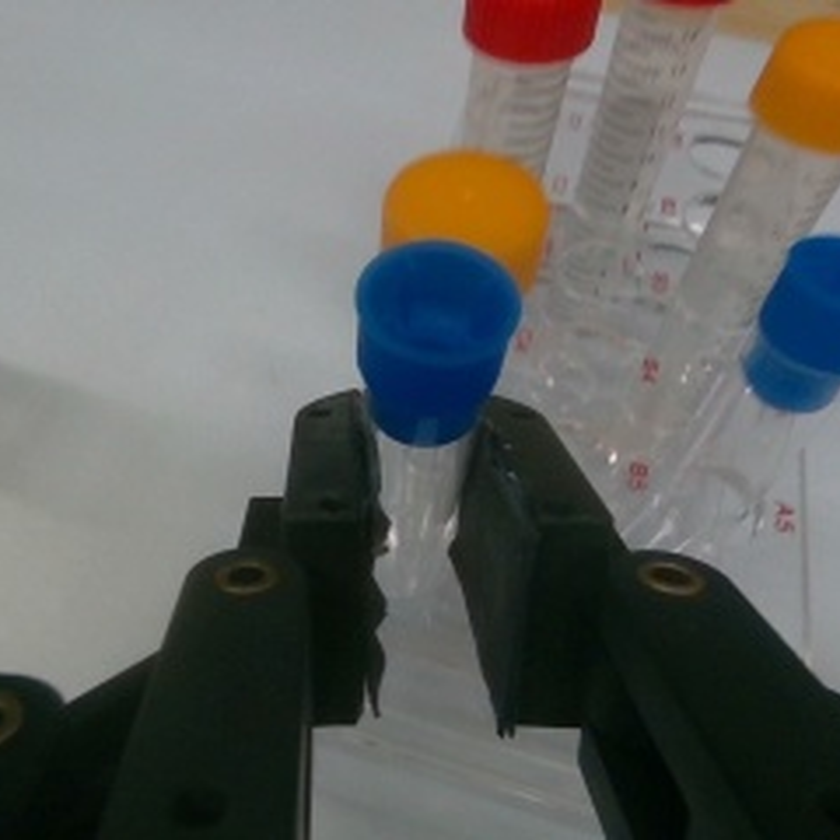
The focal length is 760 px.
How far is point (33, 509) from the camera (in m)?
0.21
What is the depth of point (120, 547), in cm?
19.9
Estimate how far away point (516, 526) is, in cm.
7.7
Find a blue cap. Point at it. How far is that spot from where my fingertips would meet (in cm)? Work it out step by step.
Where the fingertips would meet: pixel (398, 463), depth ≈ 11.2 cm
Blue cap: pixel (435, 292), depth ≈ 6.6 cm
Ahead = object depth - fingertip depth = 6.6 - 11.2 = -4.6 cm
Right of the fingertips ≈ 0.0 cm
Down from the fingertips ≈ -1.8 cm
Total distance = √(ahead² + right² + down²) = √((-4.6)² + 0.0² + (-1.8)²) = 4.9 cm
